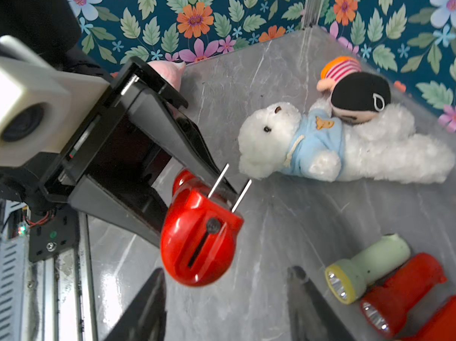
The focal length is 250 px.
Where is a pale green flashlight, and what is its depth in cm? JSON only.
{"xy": [355, 273], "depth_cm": 33.2}
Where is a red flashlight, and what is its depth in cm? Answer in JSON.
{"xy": [387, 303], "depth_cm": 31.1}
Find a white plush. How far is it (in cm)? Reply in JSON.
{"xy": [387, 153], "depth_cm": 36.7}
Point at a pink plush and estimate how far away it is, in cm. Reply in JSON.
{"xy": [171, 70], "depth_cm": 54.1}
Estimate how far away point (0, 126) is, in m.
0.09
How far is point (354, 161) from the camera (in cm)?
38.2
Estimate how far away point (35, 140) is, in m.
0.10
